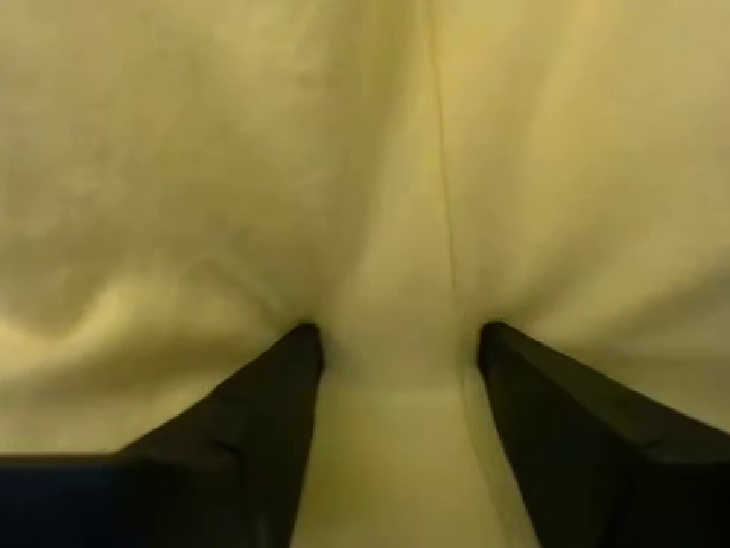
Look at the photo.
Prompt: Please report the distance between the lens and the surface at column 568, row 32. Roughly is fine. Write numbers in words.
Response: ten centimetres

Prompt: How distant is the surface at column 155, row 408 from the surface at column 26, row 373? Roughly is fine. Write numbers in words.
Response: three centimetres

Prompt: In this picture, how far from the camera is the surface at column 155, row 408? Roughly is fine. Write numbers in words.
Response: eleven centimetres

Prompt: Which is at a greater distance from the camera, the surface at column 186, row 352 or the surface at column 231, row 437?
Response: the surface at column 186, row 352

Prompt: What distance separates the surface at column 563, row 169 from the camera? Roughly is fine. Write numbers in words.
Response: eleven centimetres

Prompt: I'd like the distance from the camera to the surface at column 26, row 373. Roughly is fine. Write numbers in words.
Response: eleven centimetres

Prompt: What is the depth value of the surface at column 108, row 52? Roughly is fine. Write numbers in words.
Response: ten centimetres

